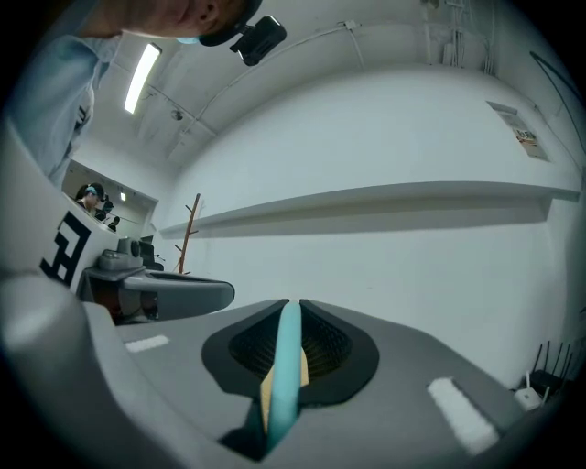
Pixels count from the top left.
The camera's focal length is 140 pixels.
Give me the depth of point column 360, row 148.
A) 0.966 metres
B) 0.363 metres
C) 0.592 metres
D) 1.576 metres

C

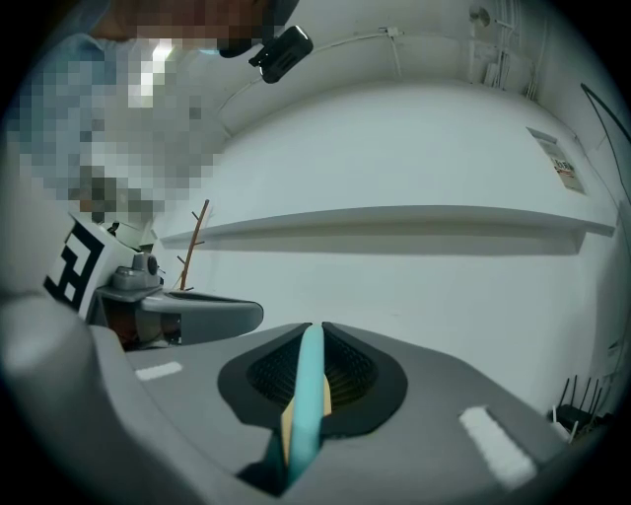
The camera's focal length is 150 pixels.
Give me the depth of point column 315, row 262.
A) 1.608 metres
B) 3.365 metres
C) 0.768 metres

C

